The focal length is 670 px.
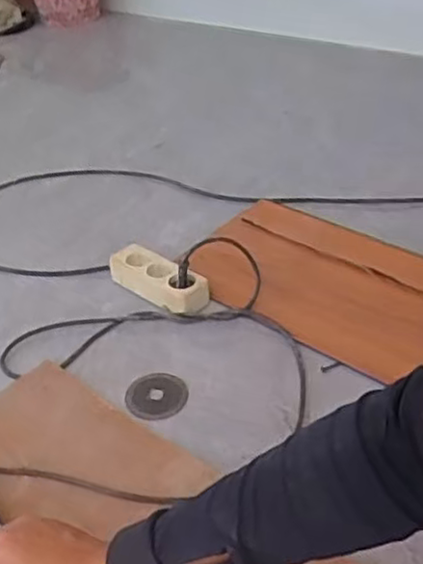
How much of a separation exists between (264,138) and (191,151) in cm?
15.5

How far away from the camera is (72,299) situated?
3.252 ft

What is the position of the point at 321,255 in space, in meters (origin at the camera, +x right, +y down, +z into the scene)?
(0.162, -0.039, 1.003)

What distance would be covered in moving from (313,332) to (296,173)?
0.582 metres

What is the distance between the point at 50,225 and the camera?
121.5 centimetres

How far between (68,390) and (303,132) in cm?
78.8

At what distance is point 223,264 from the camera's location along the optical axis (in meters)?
1.015

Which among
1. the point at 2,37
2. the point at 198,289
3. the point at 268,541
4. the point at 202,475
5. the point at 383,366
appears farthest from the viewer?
the point at 2,37

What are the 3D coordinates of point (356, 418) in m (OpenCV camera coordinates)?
(0.085, 0.080, 0.403)

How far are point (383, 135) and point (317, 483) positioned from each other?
1.079 meters

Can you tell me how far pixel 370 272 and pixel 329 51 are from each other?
1045 mm

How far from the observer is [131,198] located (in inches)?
49.35

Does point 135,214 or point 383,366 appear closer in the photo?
point 383,366

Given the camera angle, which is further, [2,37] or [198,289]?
[2,37]

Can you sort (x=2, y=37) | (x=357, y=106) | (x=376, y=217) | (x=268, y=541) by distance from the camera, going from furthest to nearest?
(x=2, y=37) → (x=357, y=106) → (x=376, y=217) → (x=268, y=541)

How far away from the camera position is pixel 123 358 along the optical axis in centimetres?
87.1

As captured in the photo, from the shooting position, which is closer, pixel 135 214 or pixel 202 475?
pixel 202 475

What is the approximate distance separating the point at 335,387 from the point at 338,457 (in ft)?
1.352

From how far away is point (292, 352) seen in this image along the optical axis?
862 mm

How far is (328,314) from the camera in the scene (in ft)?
2.949

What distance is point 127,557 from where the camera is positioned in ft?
1.508

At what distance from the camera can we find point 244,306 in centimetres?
93.5

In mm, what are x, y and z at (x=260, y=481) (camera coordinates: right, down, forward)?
(30, 122, 420)
